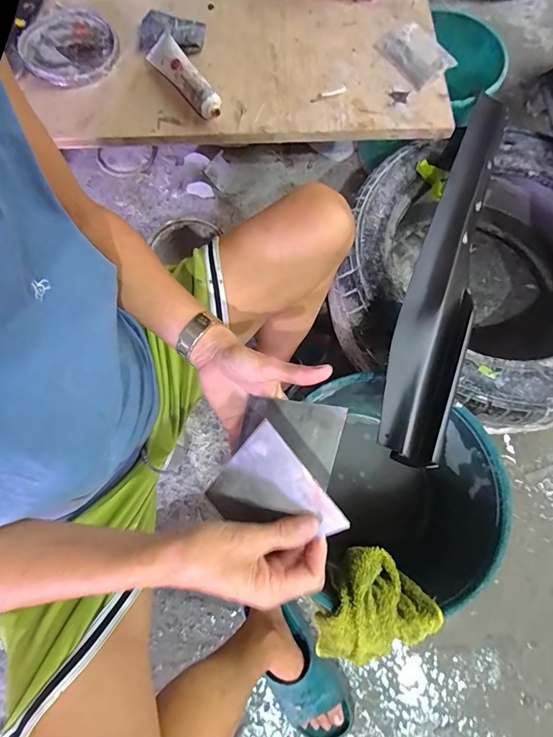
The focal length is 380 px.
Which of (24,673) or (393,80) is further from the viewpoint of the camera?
(393,80)

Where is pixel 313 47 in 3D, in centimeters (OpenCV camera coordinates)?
(6.0, -52.6, 62.2)

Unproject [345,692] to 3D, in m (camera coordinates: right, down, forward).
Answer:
(0.119, 0.561, 0.663)

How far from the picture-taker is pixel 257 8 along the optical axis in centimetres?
64.7

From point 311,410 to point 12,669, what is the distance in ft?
1.206

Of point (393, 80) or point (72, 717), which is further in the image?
point (393, 80)

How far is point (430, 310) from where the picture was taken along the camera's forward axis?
0.543 m

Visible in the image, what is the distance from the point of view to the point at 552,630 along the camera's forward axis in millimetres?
712

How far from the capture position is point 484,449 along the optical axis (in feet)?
1.681

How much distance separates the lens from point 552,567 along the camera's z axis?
74.2cm

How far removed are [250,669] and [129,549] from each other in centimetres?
34.7

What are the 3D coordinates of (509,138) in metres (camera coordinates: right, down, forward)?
(0.464, -0.458, 0.767)

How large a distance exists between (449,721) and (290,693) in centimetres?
29.6

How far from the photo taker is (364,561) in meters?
0.477

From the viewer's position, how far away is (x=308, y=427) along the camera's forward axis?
364mm

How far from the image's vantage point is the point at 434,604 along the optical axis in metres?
0.456

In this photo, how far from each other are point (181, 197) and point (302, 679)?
1064mm

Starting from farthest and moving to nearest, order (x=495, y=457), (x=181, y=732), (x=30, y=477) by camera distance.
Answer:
(x=495, y=457), (x=181, y=732), (x=30, y=477)

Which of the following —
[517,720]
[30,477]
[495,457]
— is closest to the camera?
[30,477]

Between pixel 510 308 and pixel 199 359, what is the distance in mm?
808

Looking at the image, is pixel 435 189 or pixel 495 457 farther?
pixel 435 189

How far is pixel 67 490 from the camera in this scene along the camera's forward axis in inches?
13.64

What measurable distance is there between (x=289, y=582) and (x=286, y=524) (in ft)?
0.137
